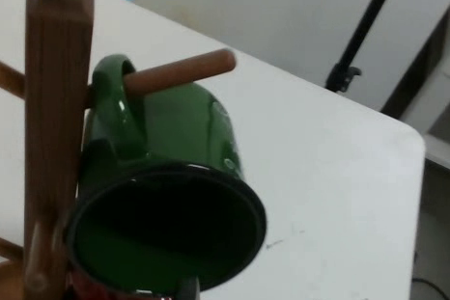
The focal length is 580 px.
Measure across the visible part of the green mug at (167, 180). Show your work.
Real size ≈ 7.8 cm
Endpoints: (80, 166), (257, 196)
Size in the image = sqrt((257 - 80)^2 + (196 - 166)^2) = 180 px
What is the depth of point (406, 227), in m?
0.610
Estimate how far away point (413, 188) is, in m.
0.650
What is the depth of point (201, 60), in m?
0.223
